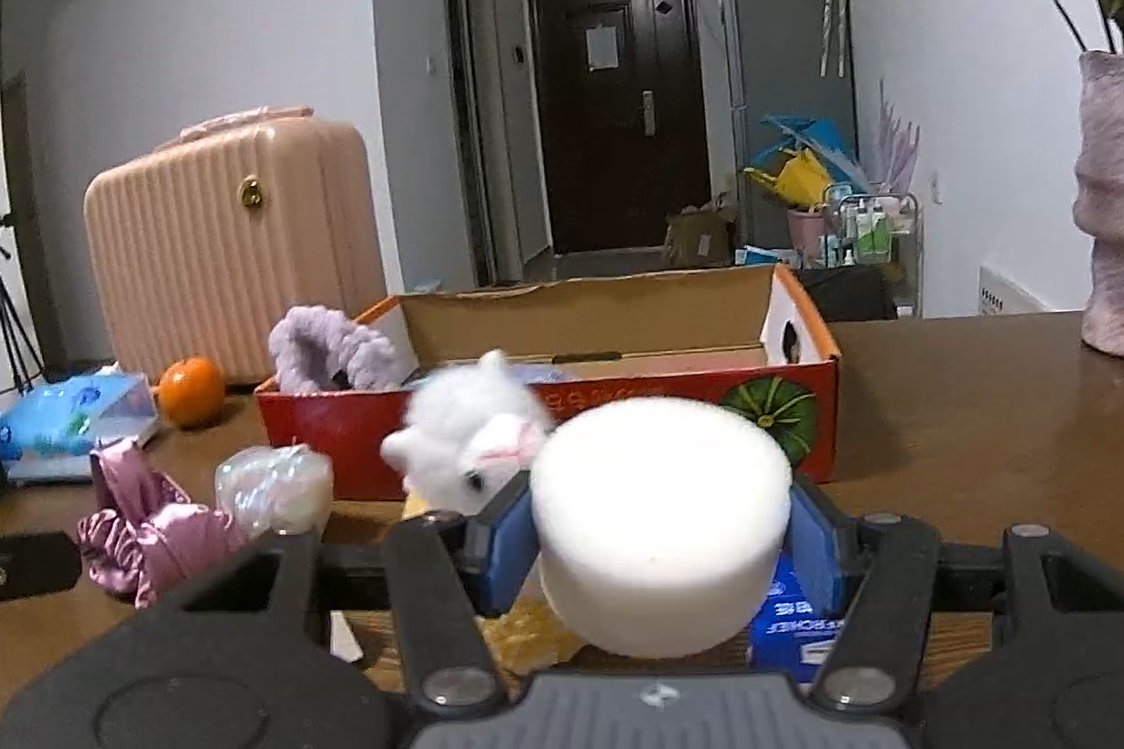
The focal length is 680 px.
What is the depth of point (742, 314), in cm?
54.2
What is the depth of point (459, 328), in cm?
55.4
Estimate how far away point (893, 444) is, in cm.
37.6
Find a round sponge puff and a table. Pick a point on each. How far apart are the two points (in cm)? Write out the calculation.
Round sponge puff: at (662, 522), depth ≈ 11.4 cm
Table: at (1074, 472), depth ≈ 31.7 cm
Gap in the image plane ≈ 22.8 cm
Depth gap = 31.7 − 11.4 = 20.3 cm
Distance = √(gap in the image plane² + depth gap²) = √(22.8² + 20.3²) = 30.5 cm
